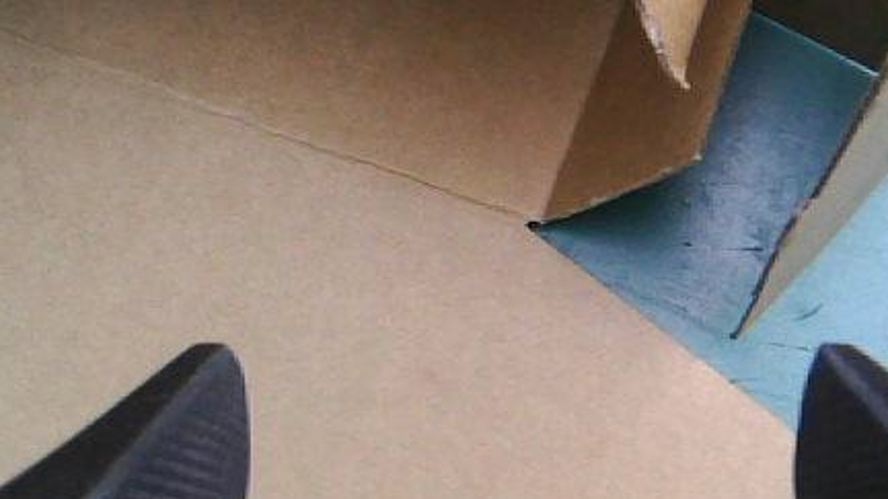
**The box @ x=282, y=3 left of the gripper? Return a boolean.**
True

**After going 40 cm forward, am I still short of the box @ x=282, y=3? Return a boolean.**
False

